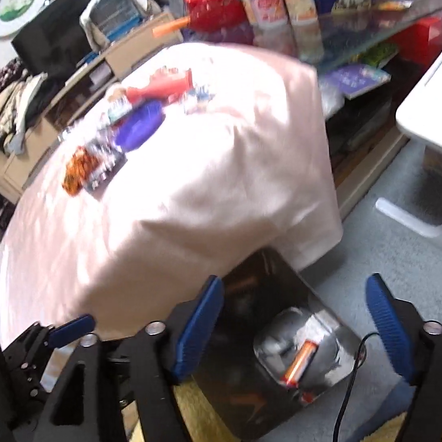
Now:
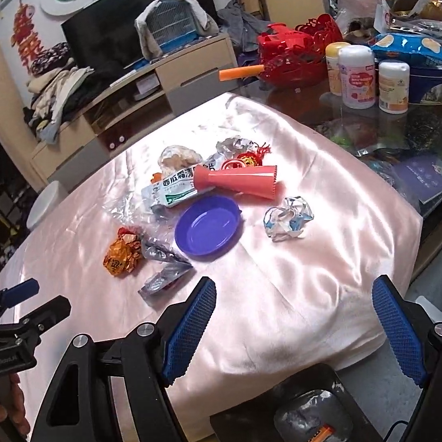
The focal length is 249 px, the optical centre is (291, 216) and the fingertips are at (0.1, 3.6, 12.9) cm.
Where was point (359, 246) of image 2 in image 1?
[253, 98]
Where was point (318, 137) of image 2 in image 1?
[227, 46]
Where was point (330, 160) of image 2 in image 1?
[233, 53]
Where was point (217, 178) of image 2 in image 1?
[145, 91]
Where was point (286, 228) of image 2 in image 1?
[195, 102]
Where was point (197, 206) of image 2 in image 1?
[133, 116]
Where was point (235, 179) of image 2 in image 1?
[158, 87]
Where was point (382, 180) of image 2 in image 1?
[276, 55]
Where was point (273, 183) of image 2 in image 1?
[187, 80]
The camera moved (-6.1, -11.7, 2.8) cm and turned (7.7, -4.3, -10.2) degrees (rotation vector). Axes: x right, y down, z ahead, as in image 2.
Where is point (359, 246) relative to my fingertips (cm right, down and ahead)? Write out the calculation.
Same point in image 1: (253, 98)
Lens distortion: too large to triangulate
Depth ≈ 21.2 cm
Right of the camera = (x − centre x) × depth ÷ focal length = (359 − 291) × 21.2 ÷ 249 = 5.8 cm
Down from the camera = (y − centre y) × depth ÷ focal length = (246 − 216) × 21.2 ÷ 249 = 2.6 cm
From the fingertips = (right, down, depth) − fingertips = (5.8, 2.6, 21.2) − (0.1, 3.6, 12.9) = (5.7, -1.0, 8.3) cm
Between the fingers? no
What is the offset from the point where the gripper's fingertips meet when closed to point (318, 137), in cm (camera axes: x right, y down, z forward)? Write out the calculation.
Same point in image 1: (227, 46)
Lens distortion: too large to triangulate
Depth ≈ 30.0 cm
Right of the camera ≈ 3.3 cm
Down from the camera ≈ -9.9 cm
From the fingertips = (right, down, depth) − fingertips = (3.3, -9.9, 30.0) − (0.1, 3.6, 12.9) = (3.2, -13.5, 17.1) cm
Between the fingers? no
